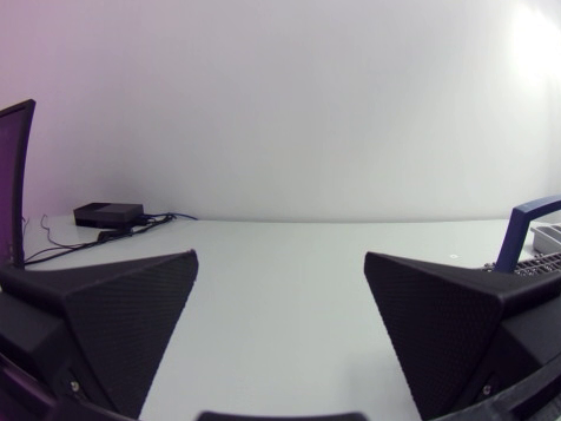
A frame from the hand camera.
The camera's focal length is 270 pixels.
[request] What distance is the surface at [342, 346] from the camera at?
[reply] 30.7 cm
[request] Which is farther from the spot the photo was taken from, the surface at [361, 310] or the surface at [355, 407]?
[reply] the surface at [361, 310]
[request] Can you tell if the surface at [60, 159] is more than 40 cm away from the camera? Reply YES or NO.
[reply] YES
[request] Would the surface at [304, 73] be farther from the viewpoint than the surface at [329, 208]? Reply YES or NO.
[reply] NO
